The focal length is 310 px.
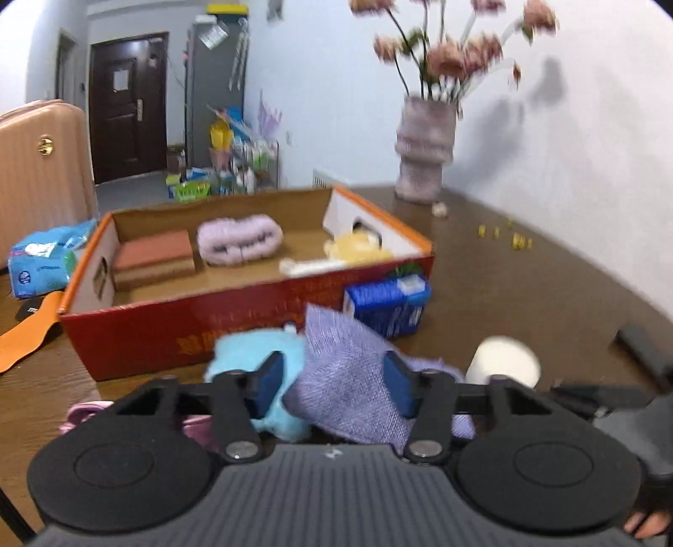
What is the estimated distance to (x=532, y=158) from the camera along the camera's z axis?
1.961ft

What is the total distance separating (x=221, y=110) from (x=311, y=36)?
1408 mm

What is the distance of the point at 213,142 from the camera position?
7.940ft

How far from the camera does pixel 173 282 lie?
0.32 metres

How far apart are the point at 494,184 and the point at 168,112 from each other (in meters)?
4.45

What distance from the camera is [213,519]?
1.48 inches

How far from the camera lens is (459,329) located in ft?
0.99

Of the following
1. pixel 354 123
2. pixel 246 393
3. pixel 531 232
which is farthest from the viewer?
pixel 354 123

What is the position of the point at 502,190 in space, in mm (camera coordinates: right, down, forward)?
(427, -232, 701)

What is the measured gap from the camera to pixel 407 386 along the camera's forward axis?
0.10 m

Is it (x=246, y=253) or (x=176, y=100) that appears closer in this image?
(x=246, y=253)

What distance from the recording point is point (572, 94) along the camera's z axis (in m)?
0.45

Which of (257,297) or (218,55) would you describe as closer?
(257,297)

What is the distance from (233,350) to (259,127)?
244.2 centimetres

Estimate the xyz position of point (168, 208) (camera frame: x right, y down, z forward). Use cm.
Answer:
(-21.7, -9.4, 36.0)

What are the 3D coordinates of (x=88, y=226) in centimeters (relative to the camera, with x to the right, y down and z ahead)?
(-33.2, -7.3, 32.1)

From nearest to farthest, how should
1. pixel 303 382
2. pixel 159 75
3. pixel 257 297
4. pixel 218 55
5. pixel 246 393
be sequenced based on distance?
1. pixel 246 393
2. pixel 303 382
3. pixel 257 297
4. pixel 218 55
5. pixel 159 75

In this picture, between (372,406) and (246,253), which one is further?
(246,253)

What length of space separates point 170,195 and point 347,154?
2.26 meters

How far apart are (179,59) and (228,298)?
15.558ft

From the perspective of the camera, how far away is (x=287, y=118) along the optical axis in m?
1.76

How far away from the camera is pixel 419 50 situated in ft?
1.51

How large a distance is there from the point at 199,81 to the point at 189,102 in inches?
8.62
